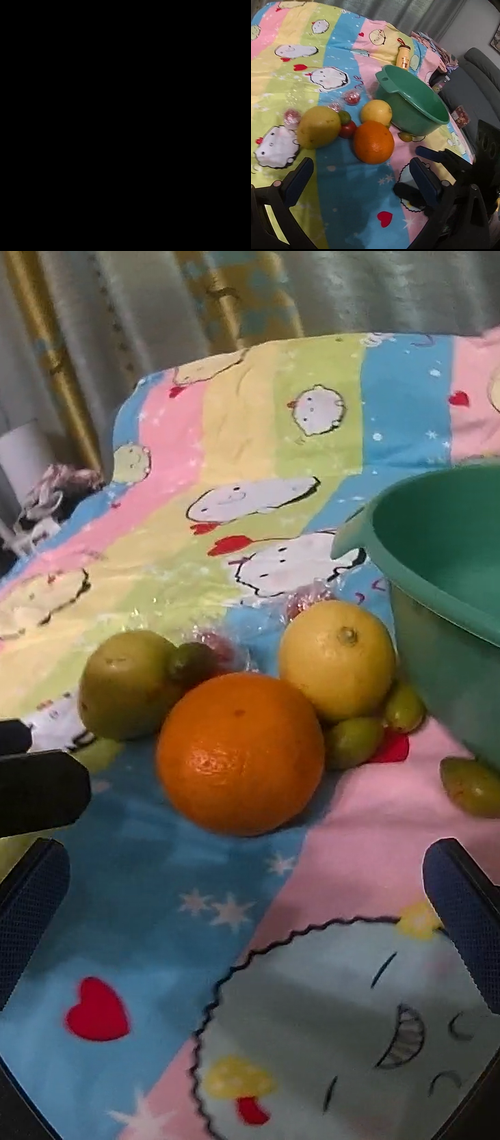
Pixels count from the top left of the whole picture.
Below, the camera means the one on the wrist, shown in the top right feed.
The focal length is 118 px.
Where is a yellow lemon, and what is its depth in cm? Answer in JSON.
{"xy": [376, 113], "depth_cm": 18.9}
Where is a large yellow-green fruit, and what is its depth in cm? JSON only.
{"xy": [319, 127], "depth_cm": 13.0}
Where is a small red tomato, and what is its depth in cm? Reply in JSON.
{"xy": [347, 129], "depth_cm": 17.7}
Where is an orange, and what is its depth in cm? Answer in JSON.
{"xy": [373, 142], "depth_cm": 15.0}
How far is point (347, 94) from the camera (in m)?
0.226
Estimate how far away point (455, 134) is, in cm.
41.4
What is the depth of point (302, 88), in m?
0.214
